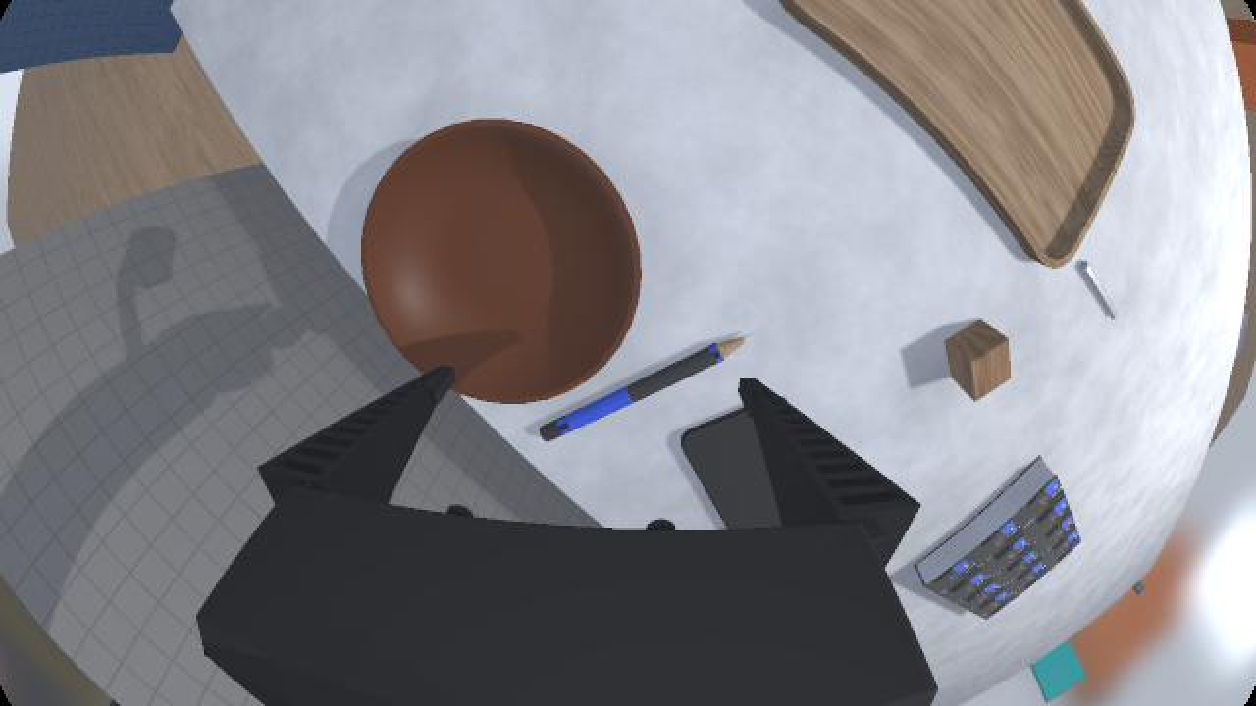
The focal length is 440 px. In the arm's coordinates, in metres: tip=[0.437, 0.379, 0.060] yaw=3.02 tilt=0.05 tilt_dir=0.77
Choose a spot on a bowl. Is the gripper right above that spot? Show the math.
Bowl: at (501, 259)
Where the gripper would land: (609, 309)
Gap right in the picture ≈ -0.057 m
Gap up in the picture ≈ 0.018 m
Picture right, in the arm's axes = (cos(yaw), sin(yaw)) = (cos(3.02), sin(3.02)) = (-0.993, 0.121)
Picture up, in the arm's axes = (-sin(yaw), cos(yaw)) = (-0.121, -0.993)
Move = gap right * picture right + gap up * picture up = -0.057 * (-0.993, 0.121) + 0.018 * (-0.121, -0.993) = (0.054, -0.025) m
Target = tip + move = (0.437, 0.379) + (0.054, -0.025) = (0.491, 0.354) m
Distance to move = sqrt(0.054^2 + (-0.025)^2) = 0.060 m
Lined up (within 0.02 m)? 0.060 >= 0.02, so no
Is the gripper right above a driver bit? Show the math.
Driver bit: at (1098, 291)
Where the gripper would land: (609, 309)
Gap right in the picture ≈ 0.352 m
Gap up in the picture ≈ 0.044 m
Picture right, in the arm's axes = (cos(yaw), sin(yaw)) = (cos(3.02), sin(3.02)) = (-0.993, 0.121)
Picture up, in the arm's axes = (-sin(yaw), cos(yaw)) = (-0.121, -0.993)
Move = gap right * picture right + gap up * picture up = 0.352 * (-0.993, 0.121) + 0.044 * (-0.121, -0.993) = (-0.355, -0.001) m
Target = tip + move = (0.437, 0.379) + (-0.355, -0.001) = (0.082, 0.378) m
Distance to move = sqrt((-0.355)^2 + (-0.001)^2) = 0.355 m
Lined up (within 0.02 m)? 0.355 >= 0.02, so no
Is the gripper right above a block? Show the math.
Block: at (978, 359)
Where the gripper would land: (609, 309)
Gap right in the picture ≈ 0.207 m
Gap up in the picture ≈ -0.008 m
Picture right, in the arm's axes = (cos(yaw), sin(yaw)) = (cos(3.02), sin(3.02)) = (-0.993, 0.121)
Picture up, in the arm's axes = (-sin(yaw), cos(yaw)) = (-0.121, -0.993)
Move = gap right * picture right + gap up * picture up = 0.207 * (-0.993, 0.121) + (-0.008) * (-0.121, -0.993) = (-0.205, 0.033) m
Target = tip + move = (0.437, 0.379) + (-0.205, 0.033) = (0.232, 0.412) m
Distance to move = sqrt((-0.205)^2 + 0.033^2) = 0.208 m
Lined up (within 0.02 m)? 0.208 >= 0.02, so no
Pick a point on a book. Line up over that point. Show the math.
Book: at (1003, 546)
Where the gripper would land: (609, 309)
Gap right in the picture ≈ 0.373 m
Gap up in the picture ≈ -0.200 m
Picture right, in the arm's axes = (cos(yaw), sin(yaw)) = (cos(3.02), sin(3.02)) = (-0.993, 0.121)
Picture up, in the arm's axes = (-sin(yaw), cos(yaw)) = (-0.121, -0.993)
Move = gap right * picture right + gap up * picture up = 0.373 * (-0.993, 0.121) + (-0.200) * (-0.121, -0.993) = (-0.346, 0.244) m
Target = tip + move = (0.437, 0.379) + (-0.346, 0.244) = (0.091, 0.623) m
Distance to move = sqrt((-0.346)^2 + 0.244^2) = 0.423 m
Already lined up (within 0.02 m)? 0.423 >= 0.02, so no
